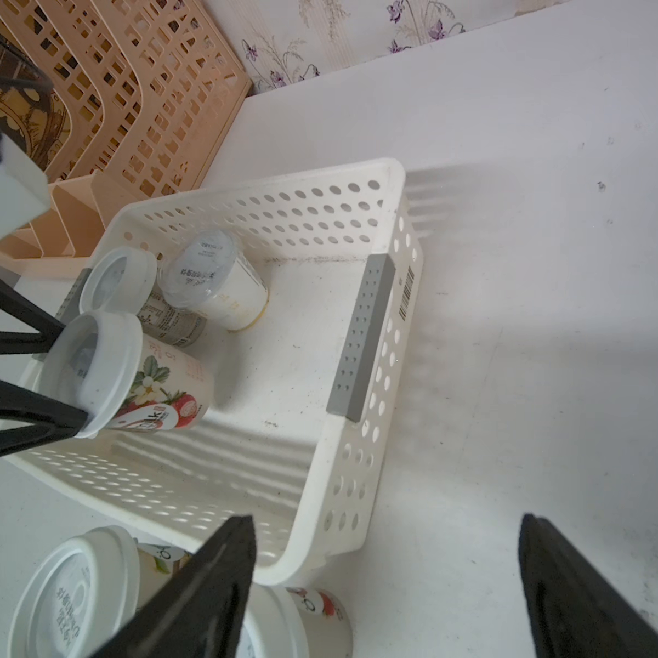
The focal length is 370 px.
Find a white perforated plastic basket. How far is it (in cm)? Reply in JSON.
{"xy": [274, 460], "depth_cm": 26.1}
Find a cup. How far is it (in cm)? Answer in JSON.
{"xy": [136, 382], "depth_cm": 22.4}
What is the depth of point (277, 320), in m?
0.32
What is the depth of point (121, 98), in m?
0.47
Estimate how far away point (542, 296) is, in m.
0.24
